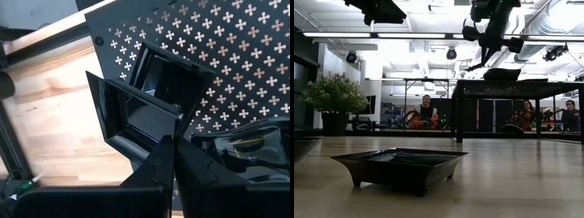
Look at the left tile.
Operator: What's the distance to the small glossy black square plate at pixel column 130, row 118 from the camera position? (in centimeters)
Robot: I'd estimate 14 centimeters.
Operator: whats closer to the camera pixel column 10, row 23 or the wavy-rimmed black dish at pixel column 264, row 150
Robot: The wavy-rimmed black dish at pixel column 264, row 150 is closer to the camera.
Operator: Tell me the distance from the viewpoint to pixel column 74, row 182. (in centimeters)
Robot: Roughly 53 centimeters from the viewpoint.
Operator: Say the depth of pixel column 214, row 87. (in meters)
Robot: Around 0.17 meters.
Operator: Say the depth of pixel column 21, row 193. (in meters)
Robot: The depth is 0.57 meters.
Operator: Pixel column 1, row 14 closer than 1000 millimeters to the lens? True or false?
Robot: False.
